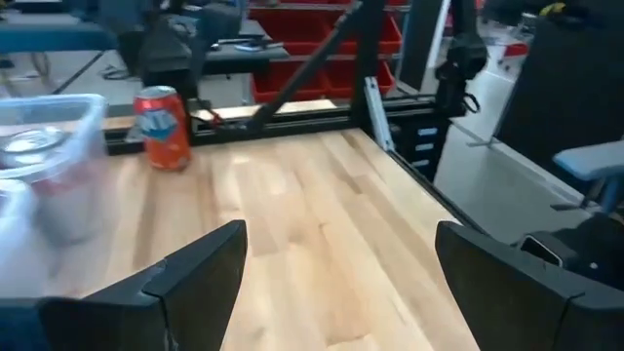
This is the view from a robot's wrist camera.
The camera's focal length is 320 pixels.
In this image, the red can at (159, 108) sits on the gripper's left.
